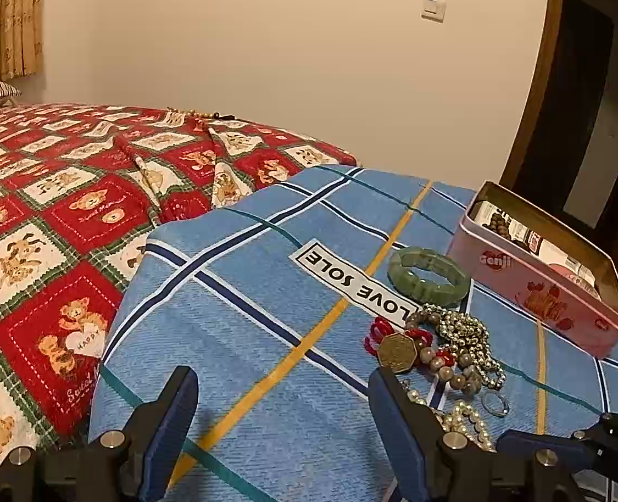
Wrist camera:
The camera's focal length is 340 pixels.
Prompt: If I'm looking through this camera, how far away is the spot at (198, 213) in cm?
Response: It's roughly 29.1 cm from the lens.

Prompt: what's the real distance the spot at (132, 341) to the spot at (73, 410)
[cm]
Response: Best guess: 6.0 cm.

Prompt: Need depth of the spot at (73, 410) from the camera. [cm]
Response: The depth is 13.8 cm.

Prompt: Which one is less deep in the scene, the spot at (292, 243) or the spot at (424, 124)?
Response: The spot at (292, 243) is nearer the lens.

Prompt: Depth of the spot at (474, 136) from the viewer in cm?
Response: The spot at (474, 136) sits about 117.3 cm away.

